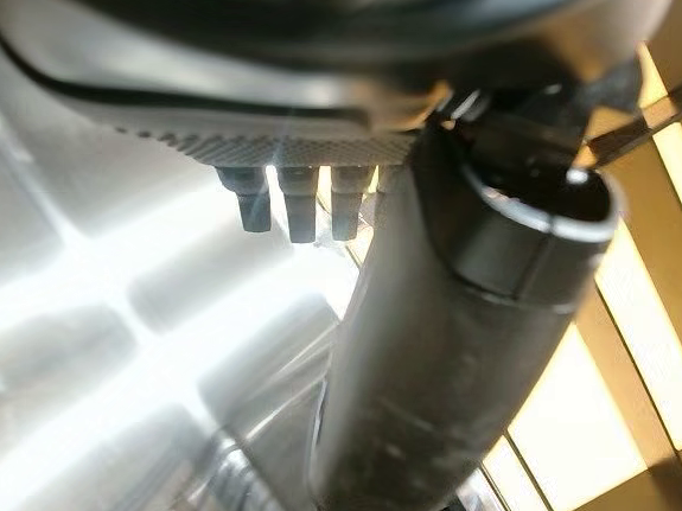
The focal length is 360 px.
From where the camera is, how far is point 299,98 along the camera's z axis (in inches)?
2.19

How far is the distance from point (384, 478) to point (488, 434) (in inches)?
0.85

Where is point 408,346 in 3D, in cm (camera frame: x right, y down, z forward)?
(1.1, 1.5, 5.7)

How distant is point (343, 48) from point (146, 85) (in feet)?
0.096

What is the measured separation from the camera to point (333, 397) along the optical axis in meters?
0.074

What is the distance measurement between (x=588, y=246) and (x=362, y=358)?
39 millimetres

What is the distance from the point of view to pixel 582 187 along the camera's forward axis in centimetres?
5.1

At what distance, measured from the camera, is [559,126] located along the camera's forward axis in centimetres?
5.2

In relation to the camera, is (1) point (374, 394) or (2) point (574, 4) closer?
(2) point (574, 4)

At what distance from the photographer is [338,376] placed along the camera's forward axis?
7.3 centimetres

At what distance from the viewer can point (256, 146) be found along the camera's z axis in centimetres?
7.7

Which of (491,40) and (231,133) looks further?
(231,133)

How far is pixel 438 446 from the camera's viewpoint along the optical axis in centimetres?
6.2

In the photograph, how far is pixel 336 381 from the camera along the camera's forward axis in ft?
0.240

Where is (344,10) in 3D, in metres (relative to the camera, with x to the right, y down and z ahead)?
(0.000, -0.029, 0.043)

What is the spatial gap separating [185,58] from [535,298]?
56 millimetres

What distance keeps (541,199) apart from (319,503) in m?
0.079

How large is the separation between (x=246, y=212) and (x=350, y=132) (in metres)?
0.100

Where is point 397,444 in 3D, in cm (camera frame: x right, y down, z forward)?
(1.0, 3.4, 6.4)

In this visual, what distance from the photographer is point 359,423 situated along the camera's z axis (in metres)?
0.067

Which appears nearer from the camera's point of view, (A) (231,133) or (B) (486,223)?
(B) (486,223)
